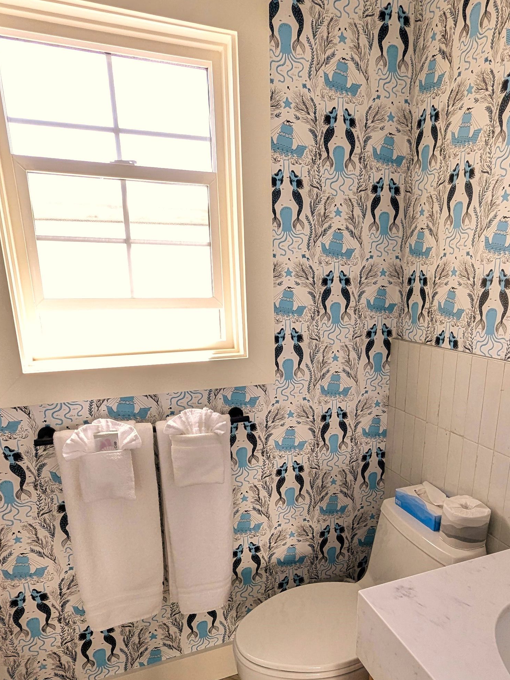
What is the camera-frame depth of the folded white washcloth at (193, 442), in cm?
140.2
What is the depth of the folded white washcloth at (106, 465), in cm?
129.8
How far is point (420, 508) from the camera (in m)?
1.42
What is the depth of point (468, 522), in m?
1.28
